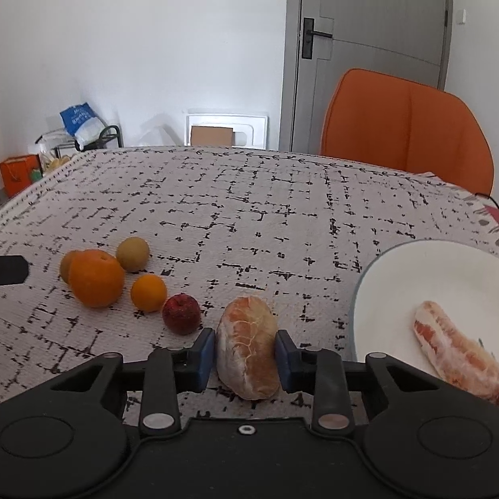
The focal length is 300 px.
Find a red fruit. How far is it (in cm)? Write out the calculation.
Location: (181, 311)
Opposite edges: (175, 295), (188, 334)
Size in the image = √((188 - 175)² + (334 - 295)²) = 41 px
Physical size ≈ 2.5 cm
Distance from the camera = focal length × physical size / size in the image = 300 × 2.5 / 41 = 18.3 cm
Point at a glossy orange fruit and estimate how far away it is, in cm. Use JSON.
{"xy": [97, 278], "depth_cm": 17.8}
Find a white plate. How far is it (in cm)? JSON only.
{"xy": [490, 300], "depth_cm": 17.9}
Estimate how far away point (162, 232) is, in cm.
25.5
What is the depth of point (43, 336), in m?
0.17
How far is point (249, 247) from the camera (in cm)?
24.6
